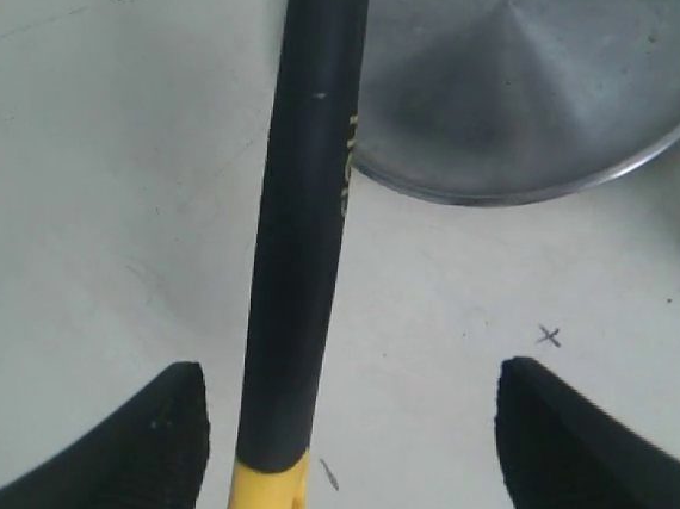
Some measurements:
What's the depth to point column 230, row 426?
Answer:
The depth is 273 mm.
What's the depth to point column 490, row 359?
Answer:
The depth is 230 mm.
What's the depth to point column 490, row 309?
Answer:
The depth is 234 mm.
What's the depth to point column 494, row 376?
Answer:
The depth is 228 mm.
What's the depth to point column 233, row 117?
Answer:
The depth is 313 mm.
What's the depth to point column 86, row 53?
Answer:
The depth is 374 mm.
